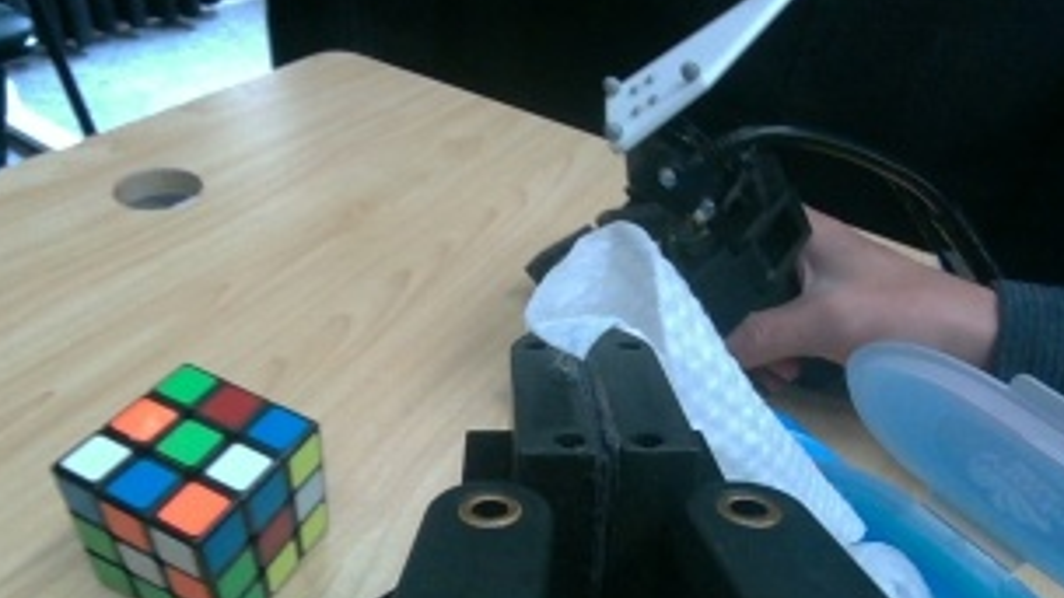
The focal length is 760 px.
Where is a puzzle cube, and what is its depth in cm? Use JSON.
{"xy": [190, 484], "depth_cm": 22.0}
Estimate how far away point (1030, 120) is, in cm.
103.1
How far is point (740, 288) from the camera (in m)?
0.294
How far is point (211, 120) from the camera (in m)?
0.519
